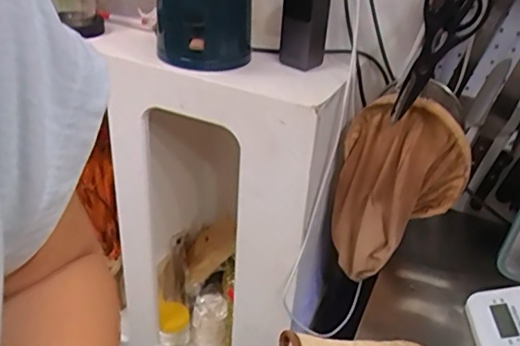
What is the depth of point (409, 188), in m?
0.701
